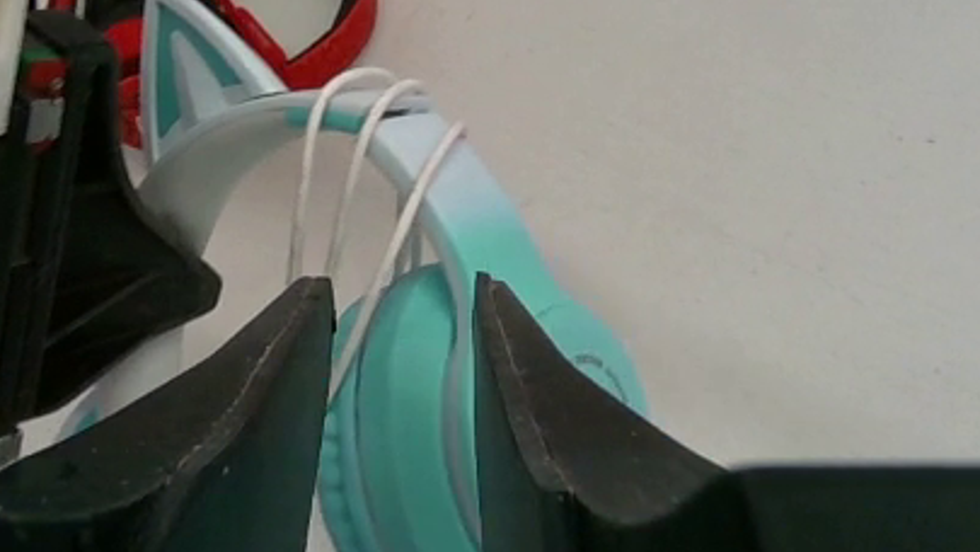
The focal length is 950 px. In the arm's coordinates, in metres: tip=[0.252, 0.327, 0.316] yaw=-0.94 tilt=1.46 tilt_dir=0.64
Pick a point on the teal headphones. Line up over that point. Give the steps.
Teal headphones: at (398, 456)
Where the gripper would land: (441, 427)
Error right in the image ~ -0.010 m
Error up in the image ~ -0.007 m
Image right, in the arm's axes = (cos(yaw), sin(yaw)) = (cos(-0.94), sin(-0.94)) = (0.590, -0.808)
Image up, in the arm's axes = (-sin(yaw), cos(yaw)) = (0.808, 0.590)
Move = error right * image right + error up * image up = -0.010 * (0.590, -0.808) + (-0.007) * (0.808, 0.590) = (-0.012, 0.004) m
New position = tip + move = (0.252, 0.327) + (-0.012, 0.004) = (0.240, 0.331) m
Length of the move = sqrt((-0.012)**2 + 0.004**2) = 0.013 m
Lined up already (within 0.02 m)? 0.013 < 0.02, so yes
